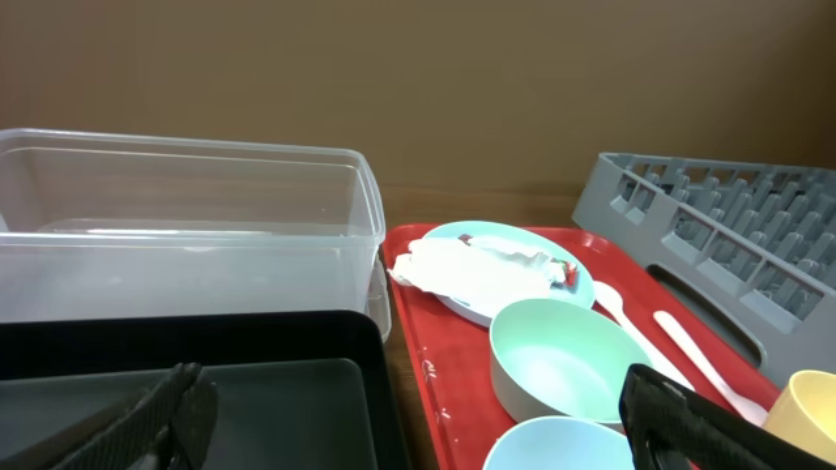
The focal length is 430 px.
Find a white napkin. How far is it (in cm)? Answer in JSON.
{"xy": [491, 273], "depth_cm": 45.8}
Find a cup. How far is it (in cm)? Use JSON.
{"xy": [802, 413], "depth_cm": 23.2}
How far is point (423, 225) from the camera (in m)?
0.499
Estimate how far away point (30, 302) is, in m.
0.254
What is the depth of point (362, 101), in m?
0.572
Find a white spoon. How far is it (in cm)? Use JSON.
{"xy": [608, 298], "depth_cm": 44.2}
